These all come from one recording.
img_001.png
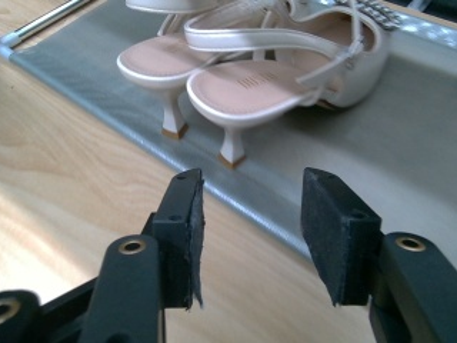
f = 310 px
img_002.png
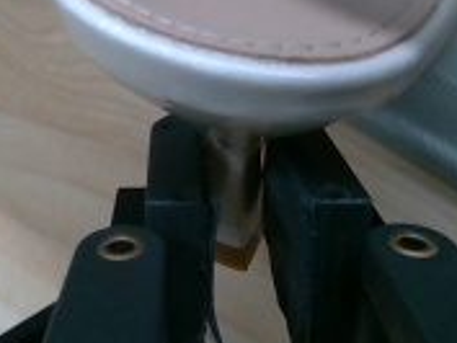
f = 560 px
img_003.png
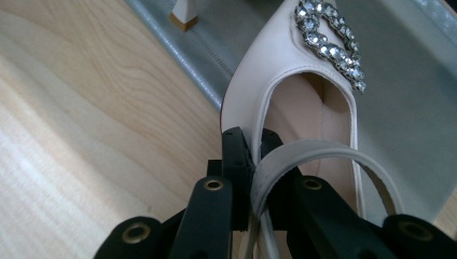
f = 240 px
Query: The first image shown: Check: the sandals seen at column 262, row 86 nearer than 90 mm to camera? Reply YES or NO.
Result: NO.
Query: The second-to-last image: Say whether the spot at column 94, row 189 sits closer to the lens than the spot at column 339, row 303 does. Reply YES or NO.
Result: NO.
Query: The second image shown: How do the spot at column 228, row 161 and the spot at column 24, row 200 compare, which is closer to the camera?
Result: spot at column 228, row 161
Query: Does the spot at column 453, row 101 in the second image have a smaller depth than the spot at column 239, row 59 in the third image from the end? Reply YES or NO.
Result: YES.
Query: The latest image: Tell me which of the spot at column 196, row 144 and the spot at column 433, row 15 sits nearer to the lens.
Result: spot at column 196, row 144
